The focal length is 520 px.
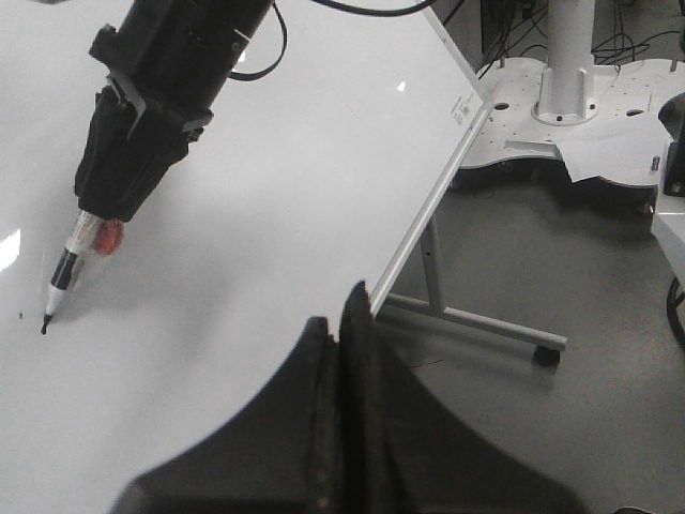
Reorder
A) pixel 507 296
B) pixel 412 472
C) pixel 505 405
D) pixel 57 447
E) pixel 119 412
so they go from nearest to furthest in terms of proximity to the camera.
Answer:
1. pixel 412 472
2. pixel 57 447
3. pixel 119 412
4. pixel 505 405
5. pixel 507 296

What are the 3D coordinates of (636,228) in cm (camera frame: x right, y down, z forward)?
(85.7, -1.4, 154.9)

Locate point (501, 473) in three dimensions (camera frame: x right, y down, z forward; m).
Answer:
(0.019, 0.029, 0.063)

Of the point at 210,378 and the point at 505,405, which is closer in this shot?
the point at 210,378

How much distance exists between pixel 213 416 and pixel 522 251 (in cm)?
132.1

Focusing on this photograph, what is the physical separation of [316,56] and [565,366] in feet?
3.39

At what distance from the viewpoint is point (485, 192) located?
1.80m

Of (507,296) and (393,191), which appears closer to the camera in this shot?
(393,191)

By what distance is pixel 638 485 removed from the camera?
1044mm

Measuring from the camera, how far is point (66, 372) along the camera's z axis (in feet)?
1.19

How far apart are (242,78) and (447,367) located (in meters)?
1.02

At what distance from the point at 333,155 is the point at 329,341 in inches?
17.56

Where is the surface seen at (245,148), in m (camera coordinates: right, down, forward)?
(-0.090, -0.078, 0.484)

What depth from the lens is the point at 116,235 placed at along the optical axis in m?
0.35

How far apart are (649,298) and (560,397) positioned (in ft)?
1.28

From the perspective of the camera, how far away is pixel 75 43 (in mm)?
410

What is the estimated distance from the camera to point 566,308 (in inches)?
54.66

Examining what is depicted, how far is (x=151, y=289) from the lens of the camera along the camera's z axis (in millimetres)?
409

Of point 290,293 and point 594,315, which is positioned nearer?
point 290,293

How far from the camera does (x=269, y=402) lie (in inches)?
3.31

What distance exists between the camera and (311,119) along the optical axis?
540 millimetres

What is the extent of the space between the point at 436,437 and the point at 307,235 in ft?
1.45

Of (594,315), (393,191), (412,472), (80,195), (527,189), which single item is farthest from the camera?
(527,189)
